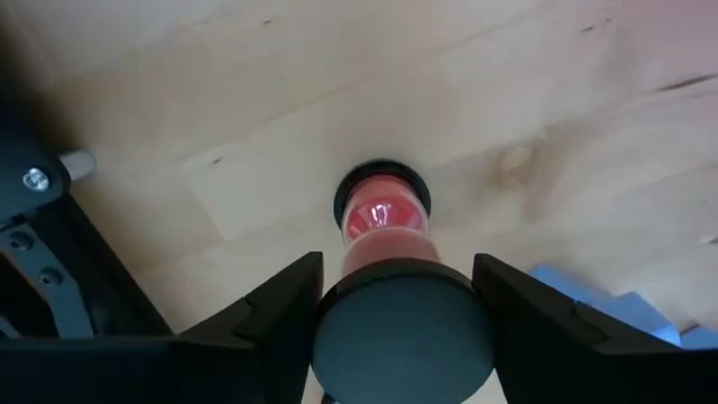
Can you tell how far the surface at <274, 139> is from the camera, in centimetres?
Maybe 16.5 centimetres.

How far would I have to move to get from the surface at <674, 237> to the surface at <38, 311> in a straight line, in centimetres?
I'd say 32.6 centimetres.

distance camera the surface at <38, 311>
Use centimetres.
Its depth is about 17.9 centimetres.

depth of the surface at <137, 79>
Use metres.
0.153 metres or so.

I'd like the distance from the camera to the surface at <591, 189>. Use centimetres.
Its depth is about 17.6 centimetres.

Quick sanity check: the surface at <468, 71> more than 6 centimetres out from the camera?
Yes.

